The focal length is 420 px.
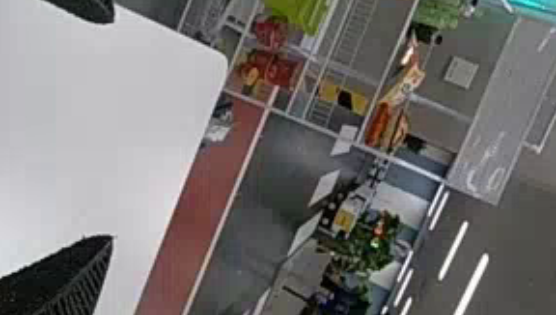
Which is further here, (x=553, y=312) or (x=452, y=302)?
(x=452, y=302)

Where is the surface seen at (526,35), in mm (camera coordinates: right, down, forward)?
(941, -461, 1542)

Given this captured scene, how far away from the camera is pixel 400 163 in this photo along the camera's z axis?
1.410m

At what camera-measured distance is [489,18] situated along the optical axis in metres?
1.966

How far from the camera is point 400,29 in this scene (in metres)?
2.126

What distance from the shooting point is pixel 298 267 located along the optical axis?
819.5 centimetres

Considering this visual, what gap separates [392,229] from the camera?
10.028m

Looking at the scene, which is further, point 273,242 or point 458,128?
point 273,242

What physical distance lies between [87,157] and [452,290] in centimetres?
777.9

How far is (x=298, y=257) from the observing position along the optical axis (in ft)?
26.100

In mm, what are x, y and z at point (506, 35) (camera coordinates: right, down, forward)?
(1091, -580, 1941)

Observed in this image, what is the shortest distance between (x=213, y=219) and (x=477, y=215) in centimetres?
629.1

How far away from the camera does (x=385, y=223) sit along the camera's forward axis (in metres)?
10.112

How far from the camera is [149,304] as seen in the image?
3.087 metres

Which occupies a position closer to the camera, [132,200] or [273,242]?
[132,200]

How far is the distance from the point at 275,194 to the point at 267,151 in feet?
3.167

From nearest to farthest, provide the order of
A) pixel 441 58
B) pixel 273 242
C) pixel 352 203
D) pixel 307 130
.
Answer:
1. pixel 441 58
2. pixel 307 130
3. pixel 273 242
4. pixel 352 203

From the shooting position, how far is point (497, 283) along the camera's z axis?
529.1cm

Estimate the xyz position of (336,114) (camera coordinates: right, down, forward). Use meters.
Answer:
(0.834, -0.607, 5.906)

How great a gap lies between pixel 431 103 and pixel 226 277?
309.1 cm

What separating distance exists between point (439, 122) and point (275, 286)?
218.38 inches

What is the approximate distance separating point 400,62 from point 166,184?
3.546 feet

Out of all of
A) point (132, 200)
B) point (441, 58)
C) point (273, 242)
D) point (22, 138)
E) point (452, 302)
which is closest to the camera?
point (22, 138)
